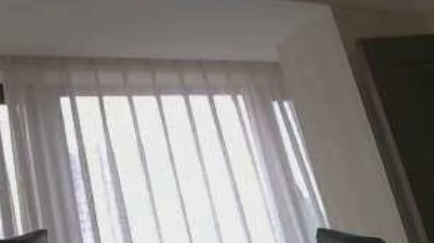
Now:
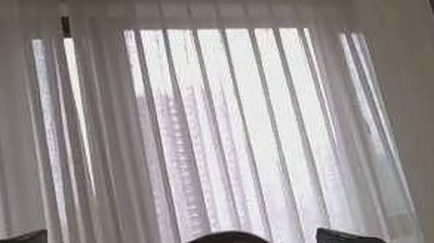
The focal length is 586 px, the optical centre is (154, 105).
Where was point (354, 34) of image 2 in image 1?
[286, 103]
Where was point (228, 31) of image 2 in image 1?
[164, 98]
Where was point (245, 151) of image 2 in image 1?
[179, 218]
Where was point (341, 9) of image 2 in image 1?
[273, 79]
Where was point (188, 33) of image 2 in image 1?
[124, 100]
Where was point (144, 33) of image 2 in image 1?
[80, 99]
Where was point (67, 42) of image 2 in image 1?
[1, 108]
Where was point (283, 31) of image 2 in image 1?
[217, 99]
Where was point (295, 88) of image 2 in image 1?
[229, 154]
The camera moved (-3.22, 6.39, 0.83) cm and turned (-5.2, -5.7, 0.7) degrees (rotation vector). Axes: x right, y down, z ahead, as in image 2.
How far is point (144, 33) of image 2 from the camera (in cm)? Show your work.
In image 1: (80, 99)
Lens distortion: small
Corrected for the turn = (80, 99) rotated by (5.2, 5.7, -0.7) degrees = (138, 46)
Parallax in y = 46 − 33 = 13 px
Pixels from centre = 46 − 105 = -59 px
Depth = (focal length × move down − pixels from centre × move ahead) / parallax = (586 × 6.39 − (-59) × 0.83) / 13 = (3744.54 − (-48.97)) / 13 = 3793.51 / 13 = 291.8 cm
